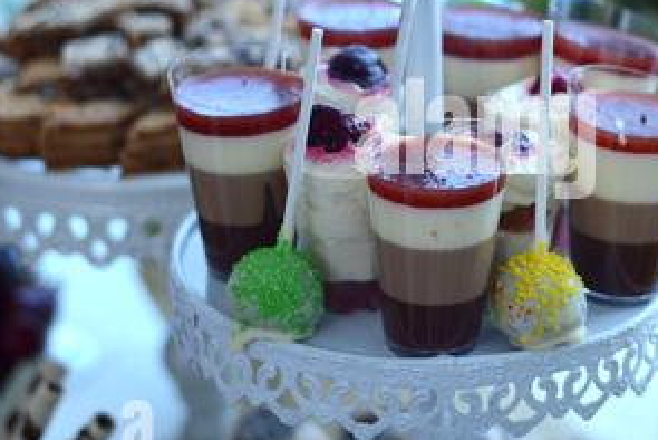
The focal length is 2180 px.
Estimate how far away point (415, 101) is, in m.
0.821
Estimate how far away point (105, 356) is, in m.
1.111
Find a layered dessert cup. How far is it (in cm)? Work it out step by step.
Location: (627, 177)
Edge pixels: (618, 300), (634, 70)
Span in the image = sqrt((634 - 618)^2 + (300 - 70)^2) = 231 px
True span ≈ 8.6 cm
Depth = focal length * true span / span in the image = 2180 * 8.6 / 231 = 81.2 cm
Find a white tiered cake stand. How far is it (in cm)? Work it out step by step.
Location: (418, 385)
Edge pixels: (181, 354), (650, 380)
Span in the image = sqrt((650 - 181)^2 + (380 - 354)^2) = 470 px
True span ≈ 16.9 cm
Depth = focal length * true span / span in the image = 2180 * 16.9 / 470 = 78.4 cm
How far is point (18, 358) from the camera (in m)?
1.018
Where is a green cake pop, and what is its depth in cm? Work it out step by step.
Location: (282, 264)
Edge pixels: (271, 333), (317, 30)
Span in the image = sqrt((317 - 271)^2 + (333 - 30)^2) = 306 px
True span ≈ 11.0 cm
Depth = focal length * true span / span in the image = 2180 * 11.0 / 306 = 78.4 cm
